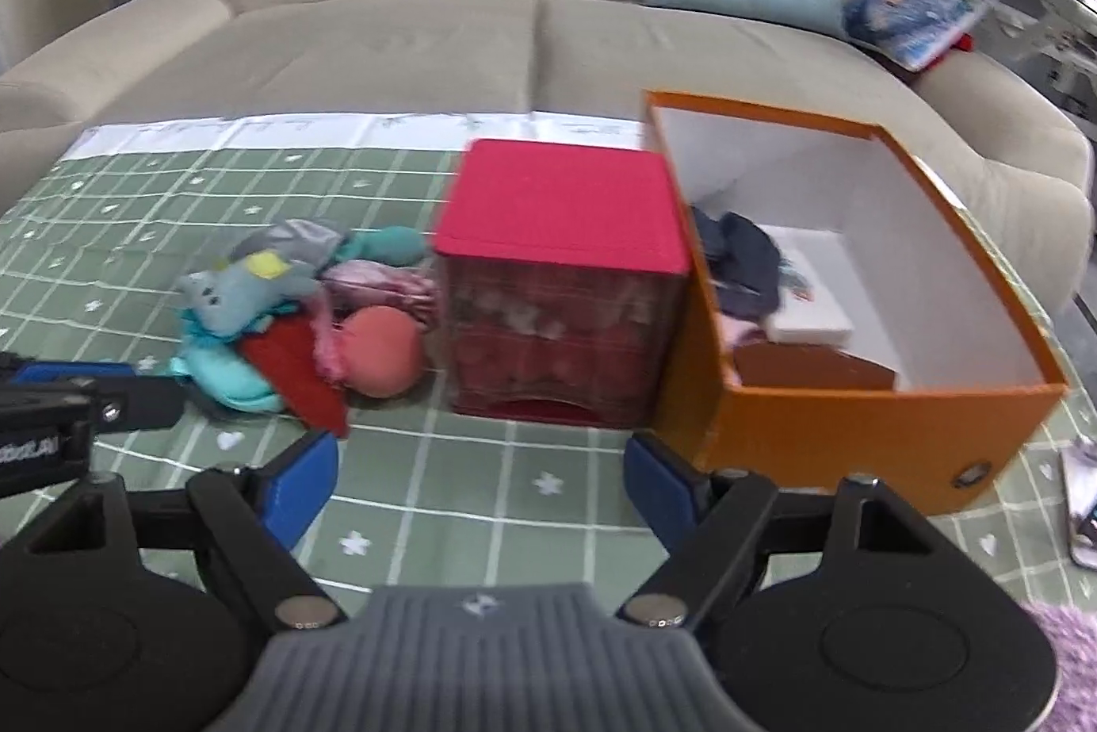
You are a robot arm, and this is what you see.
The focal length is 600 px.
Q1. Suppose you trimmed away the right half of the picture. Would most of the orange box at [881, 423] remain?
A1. No.

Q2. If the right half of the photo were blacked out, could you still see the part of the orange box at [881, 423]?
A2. No.

